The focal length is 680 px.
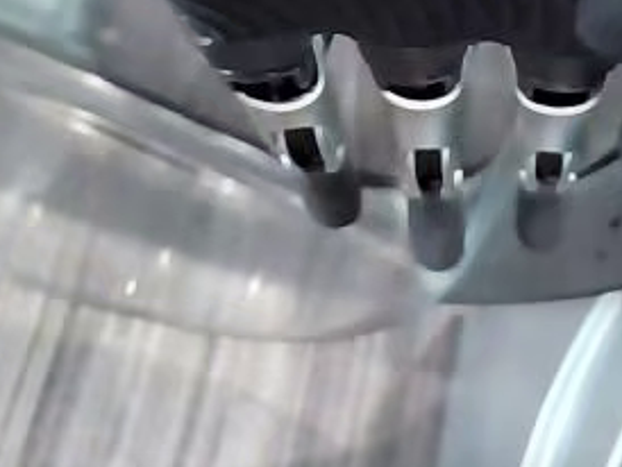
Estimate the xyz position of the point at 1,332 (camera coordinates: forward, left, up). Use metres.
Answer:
(0.581, 0.225, -0.079)

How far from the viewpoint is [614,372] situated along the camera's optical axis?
1.095 feet

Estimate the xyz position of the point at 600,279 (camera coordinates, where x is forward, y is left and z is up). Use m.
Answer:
(0.310, -0.137, -0.020)

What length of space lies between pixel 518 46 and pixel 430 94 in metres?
0.049

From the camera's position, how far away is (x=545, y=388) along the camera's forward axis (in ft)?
1.295

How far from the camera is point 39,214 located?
0.578 m

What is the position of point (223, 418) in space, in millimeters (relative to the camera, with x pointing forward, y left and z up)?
(581, 72, -153)

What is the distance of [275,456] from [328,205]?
1.482 feet

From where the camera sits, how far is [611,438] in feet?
1.064

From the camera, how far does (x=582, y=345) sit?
36.3 cm

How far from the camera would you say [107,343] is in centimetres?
58.9

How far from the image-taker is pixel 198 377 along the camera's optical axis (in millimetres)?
590

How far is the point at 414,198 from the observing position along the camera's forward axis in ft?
0.527

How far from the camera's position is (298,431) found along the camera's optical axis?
586mm
